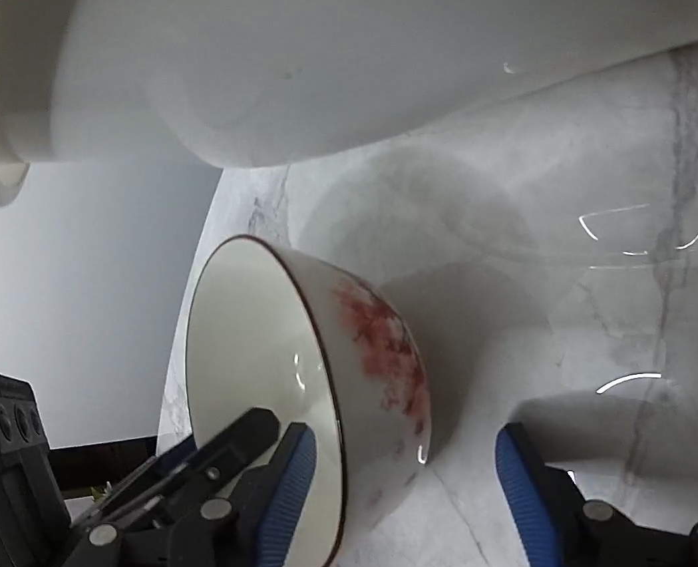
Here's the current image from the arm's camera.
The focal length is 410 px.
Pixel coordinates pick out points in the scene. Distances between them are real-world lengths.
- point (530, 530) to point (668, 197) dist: 10.2 centimeters
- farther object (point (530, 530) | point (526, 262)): point (526, 262)
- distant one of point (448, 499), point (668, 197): point (448, 499)
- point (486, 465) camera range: 13.9 centimeters
